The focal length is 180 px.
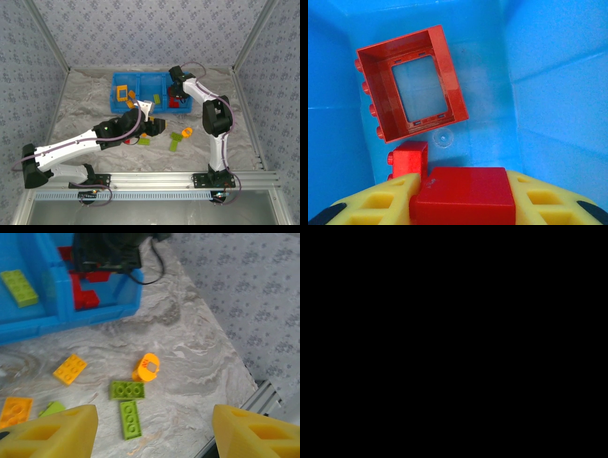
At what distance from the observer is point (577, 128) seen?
8.2cm

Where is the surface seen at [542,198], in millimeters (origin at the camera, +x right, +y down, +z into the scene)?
(31, 32, 68)

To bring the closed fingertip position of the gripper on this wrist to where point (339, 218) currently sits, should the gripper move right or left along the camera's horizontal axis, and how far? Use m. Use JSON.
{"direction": "left", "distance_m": 0.038}

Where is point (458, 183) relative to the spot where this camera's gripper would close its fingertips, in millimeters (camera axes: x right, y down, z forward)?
(-1, -7, -20)

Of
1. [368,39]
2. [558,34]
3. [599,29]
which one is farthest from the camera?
[368,39]

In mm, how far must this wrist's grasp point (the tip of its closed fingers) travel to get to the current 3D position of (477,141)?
64

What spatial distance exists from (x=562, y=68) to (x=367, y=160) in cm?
14.7

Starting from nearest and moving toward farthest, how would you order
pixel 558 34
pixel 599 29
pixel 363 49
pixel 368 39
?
1. pixel 599 29
2. pixel 558 34
3. pixel 363 49
4. pixel 368 39

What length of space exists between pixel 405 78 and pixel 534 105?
3.91 inches

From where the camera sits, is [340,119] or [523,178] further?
[340,119]

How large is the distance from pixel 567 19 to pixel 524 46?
0.142 ft

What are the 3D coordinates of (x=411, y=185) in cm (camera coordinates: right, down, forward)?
(-2.0, 3.0, 7.5)

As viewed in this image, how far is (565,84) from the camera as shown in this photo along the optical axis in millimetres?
86

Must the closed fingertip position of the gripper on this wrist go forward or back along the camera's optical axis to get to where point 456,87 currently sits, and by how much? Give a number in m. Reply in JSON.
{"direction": "forward", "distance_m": 0.026}

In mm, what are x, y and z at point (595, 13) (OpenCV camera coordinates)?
(48, -35, 64)

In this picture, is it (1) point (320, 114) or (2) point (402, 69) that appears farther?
(2) point (402, 69)

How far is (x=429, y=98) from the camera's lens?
0.150 m

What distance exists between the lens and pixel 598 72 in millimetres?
67

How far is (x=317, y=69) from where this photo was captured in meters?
0.104

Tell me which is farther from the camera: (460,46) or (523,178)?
(460,46)

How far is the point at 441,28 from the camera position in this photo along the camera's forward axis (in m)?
0.117

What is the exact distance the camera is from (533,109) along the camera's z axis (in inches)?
4.79

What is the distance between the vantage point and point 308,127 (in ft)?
0.304

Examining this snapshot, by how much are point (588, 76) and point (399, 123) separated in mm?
124

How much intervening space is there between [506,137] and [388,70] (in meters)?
0.110

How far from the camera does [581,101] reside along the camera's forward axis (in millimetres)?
77

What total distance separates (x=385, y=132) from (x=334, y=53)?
0.063m
